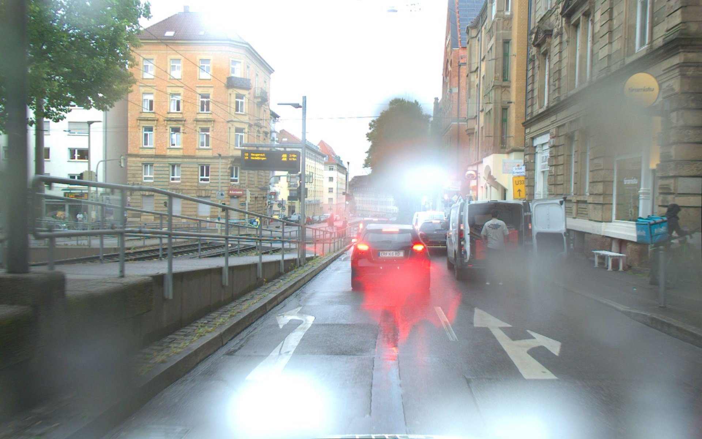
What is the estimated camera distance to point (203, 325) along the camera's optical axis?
7.88 metres

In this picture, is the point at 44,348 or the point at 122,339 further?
the point at 122,339

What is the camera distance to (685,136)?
12.8 meters

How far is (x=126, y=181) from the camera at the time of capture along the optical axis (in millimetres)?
71189

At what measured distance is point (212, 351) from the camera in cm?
670

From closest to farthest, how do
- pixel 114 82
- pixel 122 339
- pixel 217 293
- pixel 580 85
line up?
1. pixel 122 339
2. pixel 217 293
3. pixel 580 85
4. pixel 114 82

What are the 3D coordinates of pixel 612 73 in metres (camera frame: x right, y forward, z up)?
(7.37, 17.04, 3.92)

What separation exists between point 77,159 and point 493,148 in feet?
169

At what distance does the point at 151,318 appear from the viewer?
6.08 meters

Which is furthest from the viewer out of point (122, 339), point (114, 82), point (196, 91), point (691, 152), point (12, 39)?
point (196, 91)

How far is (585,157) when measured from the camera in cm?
2003

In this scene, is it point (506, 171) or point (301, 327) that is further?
point (506, 171)

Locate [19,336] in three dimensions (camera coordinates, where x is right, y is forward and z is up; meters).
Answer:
(-2.25, 3.94, -0.77)

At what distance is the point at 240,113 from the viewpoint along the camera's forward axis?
64690mm

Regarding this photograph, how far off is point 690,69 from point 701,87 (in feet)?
1.39

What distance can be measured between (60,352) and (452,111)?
219 ft

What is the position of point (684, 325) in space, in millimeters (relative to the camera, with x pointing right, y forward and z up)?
(4241, 7628, -1346)

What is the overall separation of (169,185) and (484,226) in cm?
5456

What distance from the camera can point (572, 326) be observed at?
8.63m

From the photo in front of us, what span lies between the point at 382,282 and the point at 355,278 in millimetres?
587

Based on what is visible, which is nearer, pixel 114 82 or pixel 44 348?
pixel 44 348

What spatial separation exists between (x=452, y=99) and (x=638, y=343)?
63428 mm

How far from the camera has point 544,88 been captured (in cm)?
2559
